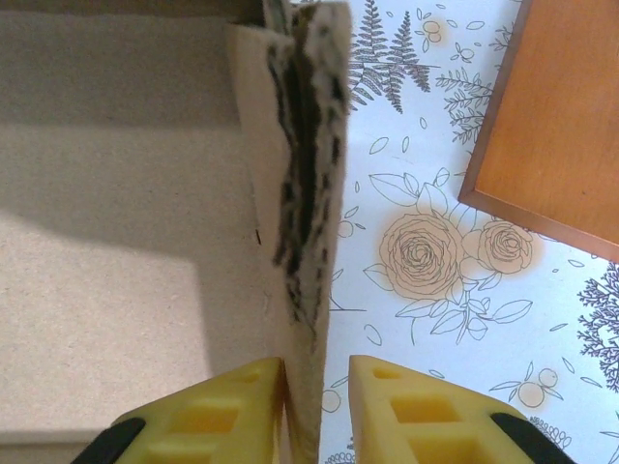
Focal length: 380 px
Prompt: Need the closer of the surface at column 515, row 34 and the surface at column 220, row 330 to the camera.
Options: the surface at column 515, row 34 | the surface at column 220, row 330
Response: the surface at column 220, row 330

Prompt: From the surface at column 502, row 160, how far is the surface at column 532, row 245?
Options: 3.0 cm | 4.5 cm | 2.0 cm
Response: 4.5 cm

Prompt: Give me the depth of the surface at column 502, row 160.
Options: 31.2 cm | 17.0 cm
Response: 17.0 cm

